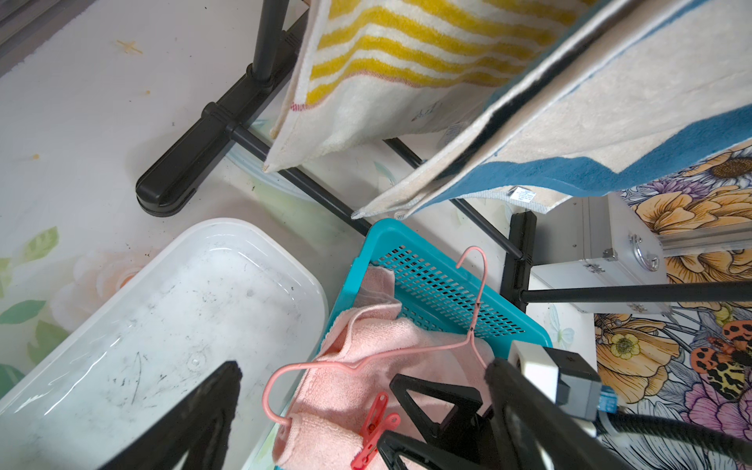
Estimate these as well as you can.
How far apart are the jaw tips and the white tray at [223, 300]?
approximately 0.252 m
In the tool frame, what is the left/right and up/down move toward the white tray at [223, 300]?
0.159 m left; 0.110 m down
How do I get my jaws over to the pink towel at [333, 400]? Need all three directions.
0.029 m left; 0.134 m down; 0.074 m forward
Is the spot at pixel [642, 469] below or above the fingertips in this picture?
below
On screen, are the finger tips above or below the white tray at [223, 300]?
below
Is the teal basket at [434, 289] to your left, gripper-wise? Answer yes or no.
no
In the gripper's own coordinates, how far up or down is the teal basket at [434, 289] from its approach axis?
0.153 m down
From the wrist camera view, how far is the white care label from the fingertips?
approximately 0.370 m
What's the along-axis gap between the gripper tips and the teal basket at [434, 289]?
approximately 0.233 m
